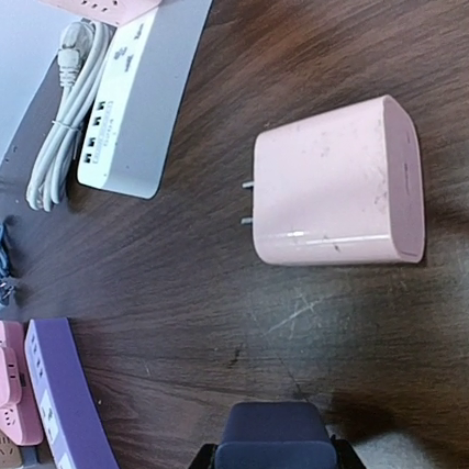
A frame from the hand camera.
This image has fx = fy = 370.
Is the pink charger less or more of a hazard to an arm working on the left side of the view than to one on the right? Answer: less
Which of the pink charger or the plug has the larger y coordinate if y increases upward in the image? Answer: the pink charger
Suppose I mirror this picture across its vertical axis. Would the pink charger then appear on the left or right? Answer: left
